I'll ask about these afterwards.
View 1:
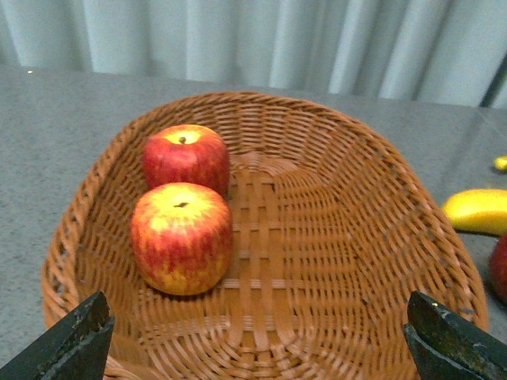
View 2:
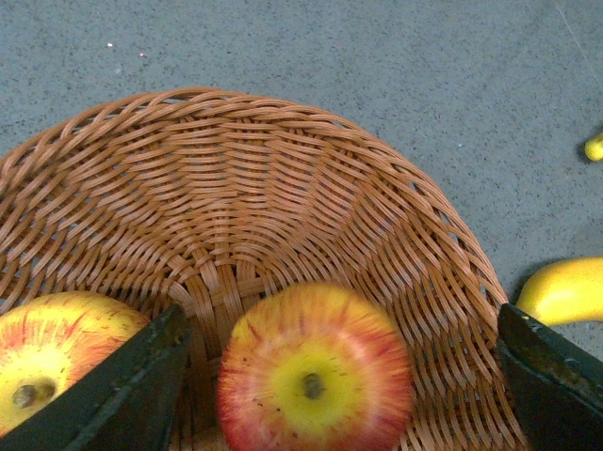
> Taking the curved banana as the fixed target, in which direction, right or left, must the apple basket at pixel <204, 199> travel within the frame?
right
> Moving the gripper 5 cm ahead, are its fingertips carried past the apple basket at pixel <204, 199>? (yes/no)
No
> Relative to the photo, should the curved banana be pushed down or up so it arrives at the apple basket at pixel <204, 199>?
up
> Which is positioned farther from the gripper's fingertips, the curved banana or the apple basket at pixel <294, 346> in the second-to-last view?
curved banana
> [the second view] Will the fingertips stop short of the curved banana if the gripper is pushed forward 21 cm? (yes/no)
No
